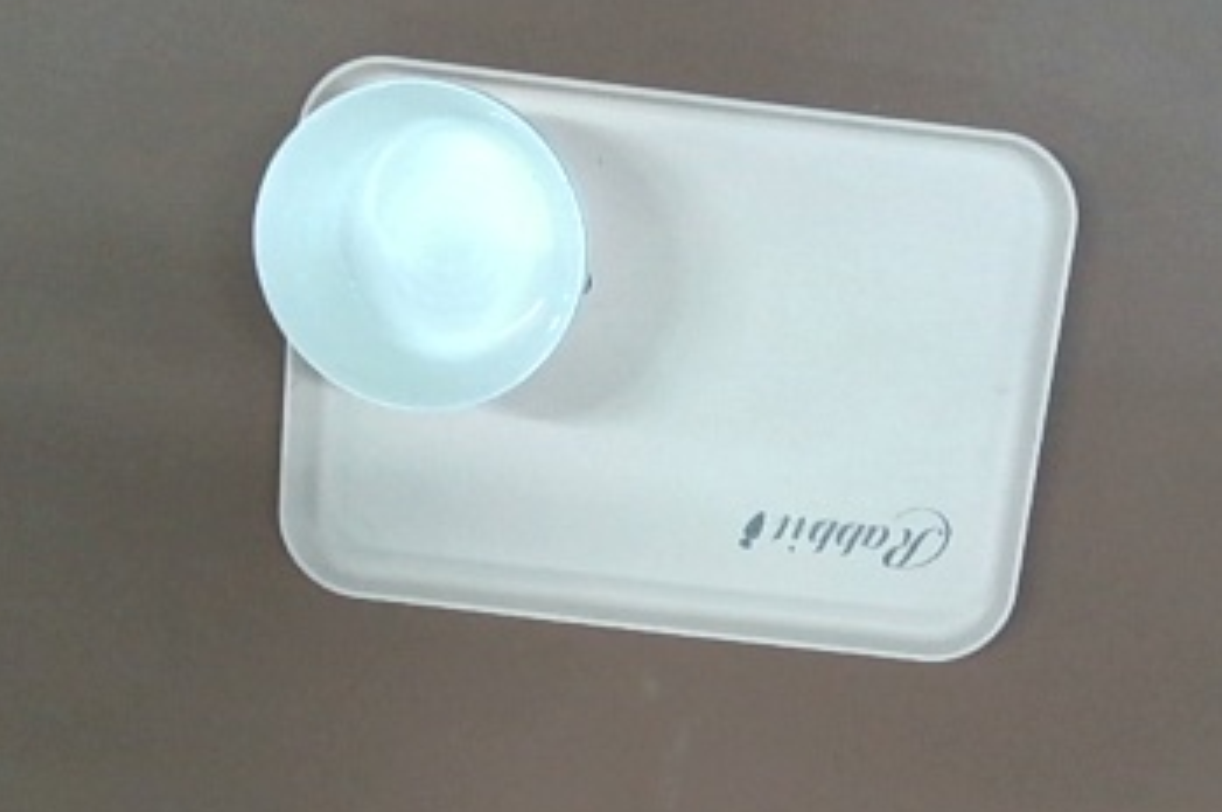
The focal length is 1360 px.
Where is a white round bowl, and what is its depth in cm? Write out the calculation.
Position in the image: (418, 236)
Opposite edges: (420, 82), (420, 407)
Size in pixels = 407 - 82 = 325 px
Actual size ≈ 11.9 cm
Distance from the camera = focal length × actual size / size in pixels = 1360 × 11.9 / 325 = 49.8 cm
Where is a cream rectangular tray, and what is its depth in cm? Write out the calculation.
Position in the image: (775, 439)
Opposite edges: (634, 627), (699, 99)
Size in pixels = √((699 - 634)² + (627 - 99)²) = 532 px
Actual size ≈ 22.1 cm
Distance from the camera = focal length × actual size / size in pixels = 1360 × 22.1 / 532 = 56.5 cm
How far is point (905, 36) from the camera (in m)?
0.529
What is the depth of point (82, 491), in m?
0.565
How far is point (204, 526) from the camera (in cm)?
56.8
